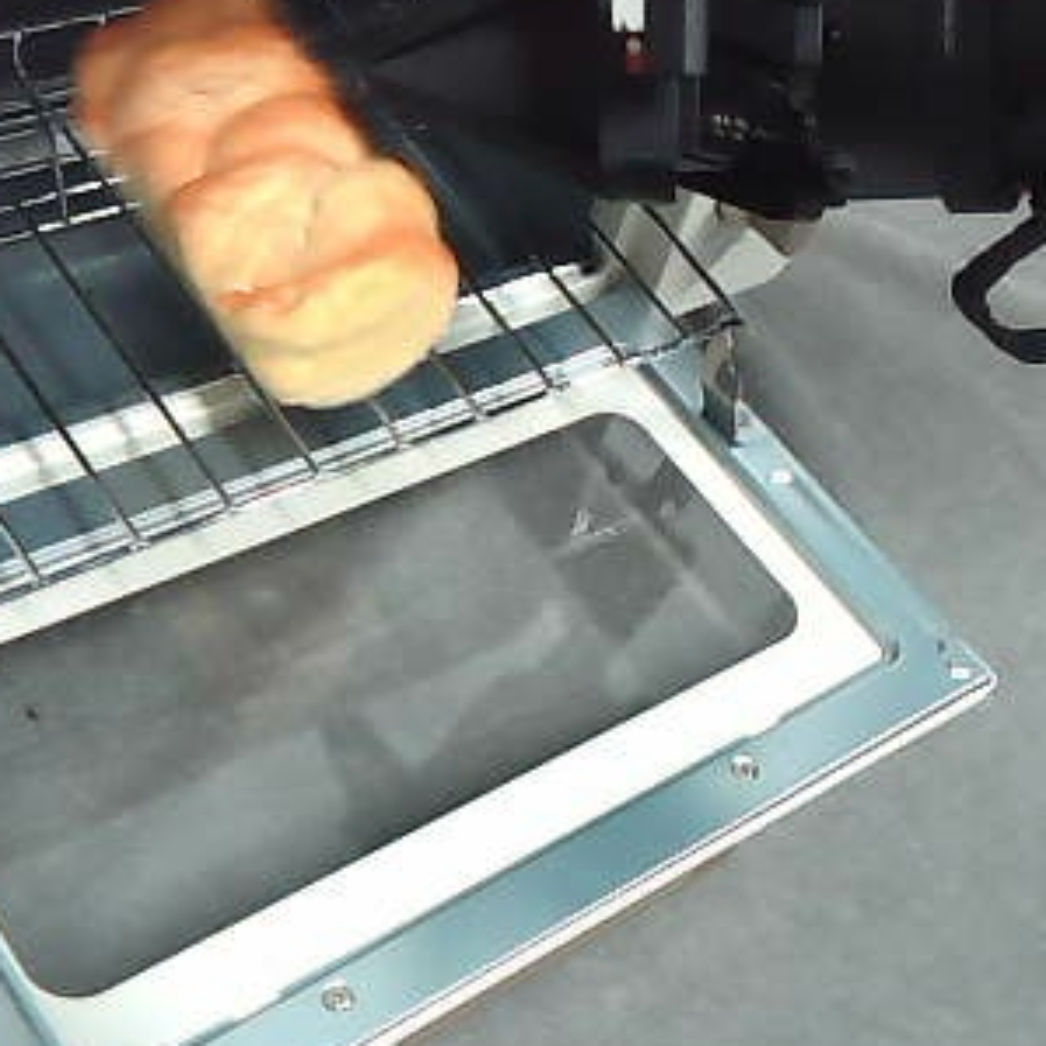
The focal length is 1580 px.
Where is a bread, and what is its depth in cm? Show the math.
Location: (309, 243)
Endpoints: (143, 7), (404, 372)
Span in the image = √((404 - 143)² + (372 - 7)²) = 449 px
True span ≈ 9.9 cm
Depth = focal length × true span / span in the image = 1580 × 9.9 / 449 = 34.8 cm
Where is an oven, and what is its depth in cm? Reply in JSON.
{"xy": [169, 725], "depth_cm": 41.0}
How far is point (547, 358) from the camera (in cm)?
47.9
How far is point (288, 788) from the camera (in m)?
0.409
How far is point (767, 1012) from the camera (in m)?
0.410
